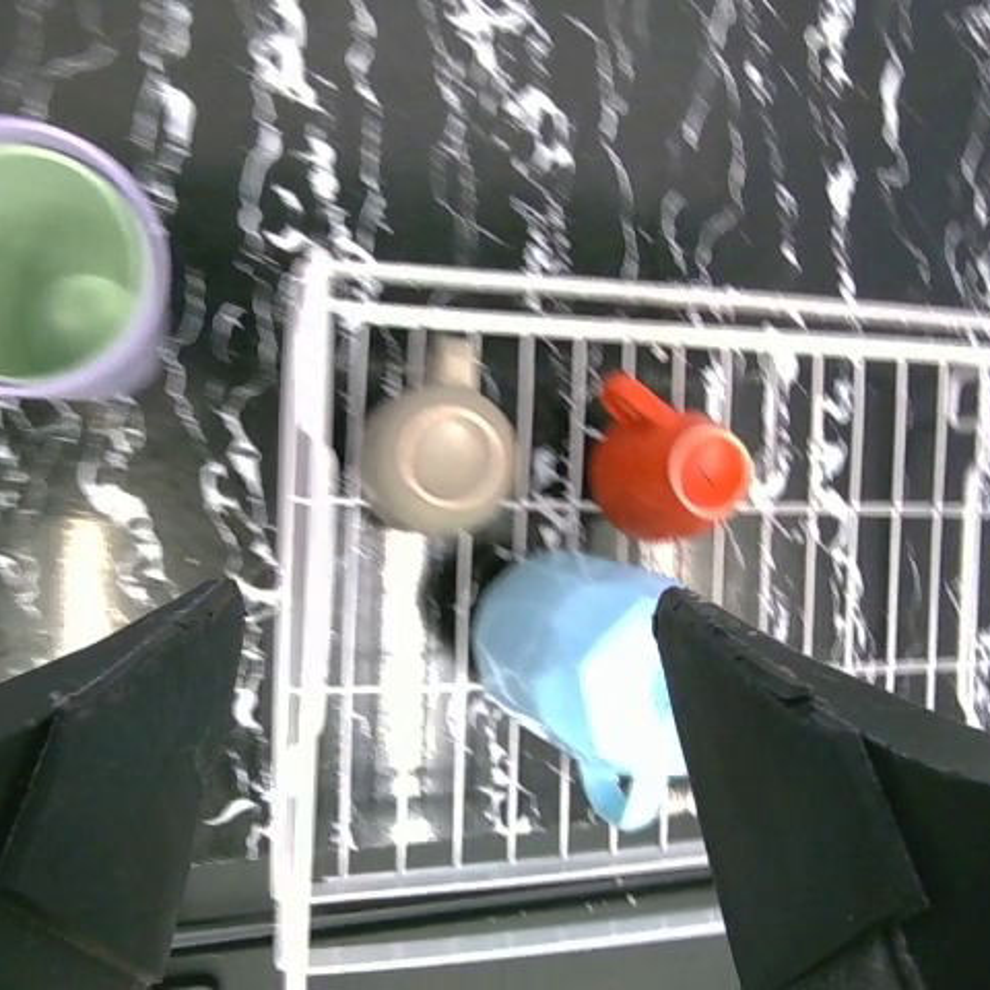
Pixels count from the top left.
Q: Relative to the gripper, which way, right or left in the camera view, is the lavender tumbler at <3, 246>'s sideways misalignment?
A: left
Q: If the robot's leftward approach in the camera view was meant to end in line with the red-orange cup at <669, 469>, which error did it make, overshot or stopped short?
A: overshot
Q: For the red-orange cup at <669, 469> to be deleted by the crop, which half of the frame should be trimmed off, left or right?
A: right
